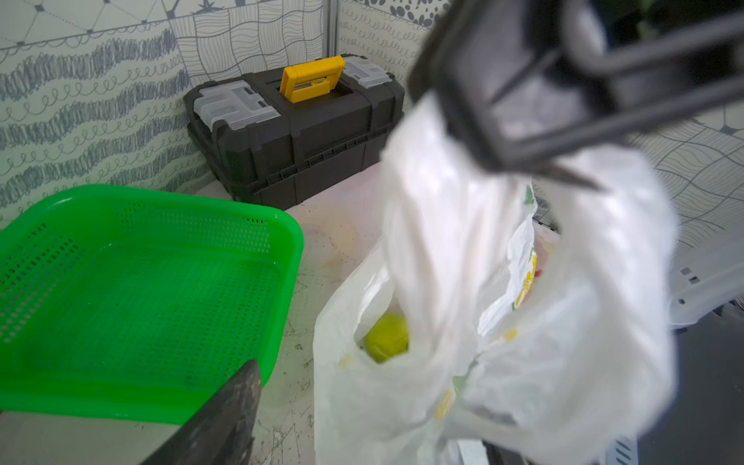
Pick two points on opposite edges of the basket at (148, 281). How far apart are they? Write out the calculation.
Actual size ≈ 28.8 cm
Opposite edges: (137, 420), (155, 191)
Size in the image = √((155 − 137)² + (420 − 191)²) = 230 px
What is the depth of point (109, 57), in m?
0.364
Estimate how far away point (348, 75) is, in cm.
54.2
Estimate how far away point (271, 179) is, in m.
0.441
